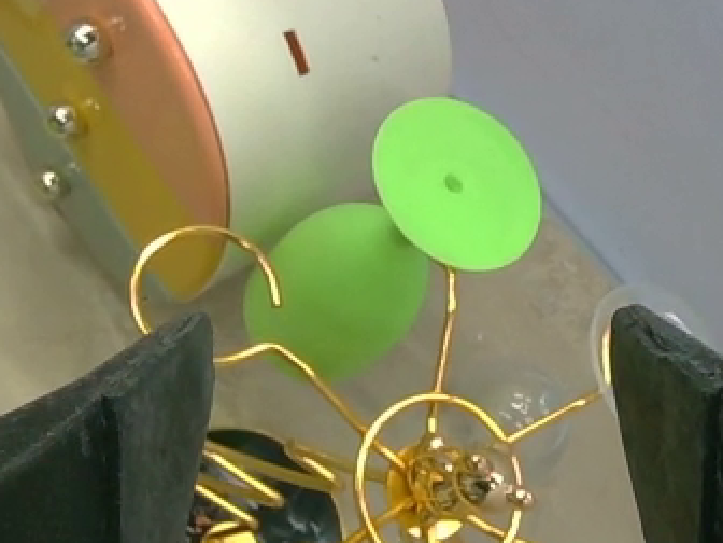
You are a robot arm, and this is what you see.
Operator: The spot at <584, 373>: how much farther than the spot at <330, 535>?
[A] 3.4 inches
[B] 10.5 inches
[C] 5.9 inches
Robot: C
Operator: Okay, the spot at <515, 76> versus the spot at <132, 1>: which one's closer to the camera?
[A] the spot at <132, 1>
[B] the spot at <515, 76>
Robot: A
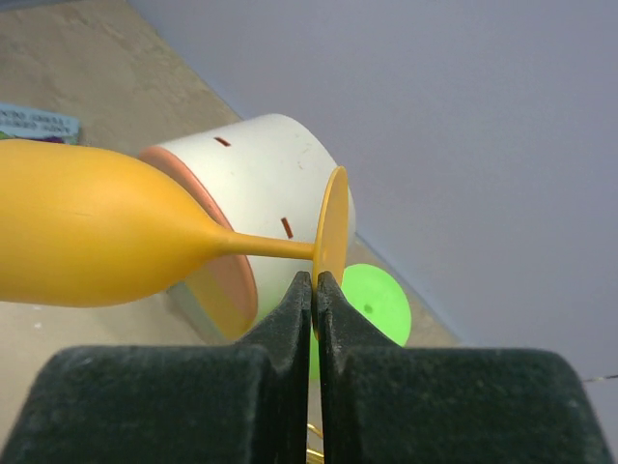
Operator: The spot at <566, 317>: how much farther than the spot at <292, 251>?
[A] 78.5 inches
[B] 37.1 inches
[C] 17.6 inches
Robot: C
Operator: Okay, the spot at <125, 320> versus the spot at <42, 248>: which one's closer to the camera?
[A] the spot at <42, 248>
[B] the spot at <125, 320>
Robot: A
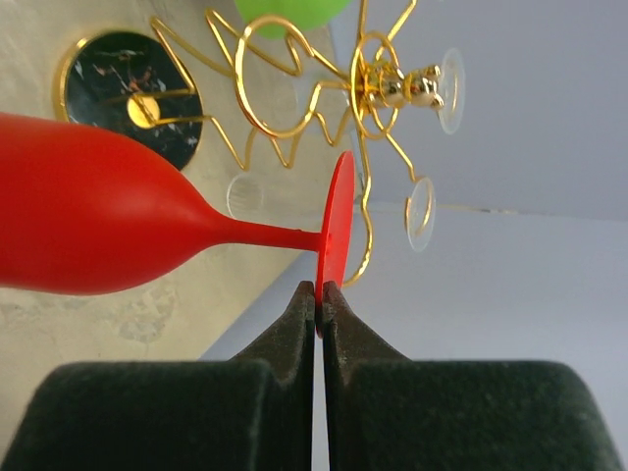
Operator: The spot at <407, 262>: how much farther than the spot at <444, 340>?
[A] 5.9 inches
[B] 10.1 inches
[C] 3.5 inches
Robot: A
Operator: Okay, the spot at <95, 124> versus the spot at <399, 339>: which one's closer to the camera?
[A] the spot at <399, 339>
[B] the spot at <95, 124>
Robot: B
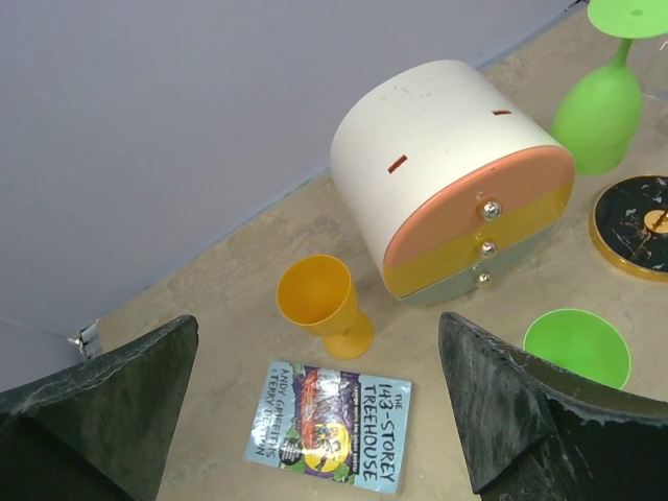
Operator: Okay, the spot at <466, 372> versus the spot at <286, 361>: which one's closer to the camera?
[A] the spot at <466, 372>
[B] the spot at <286, 361>
Robot: A
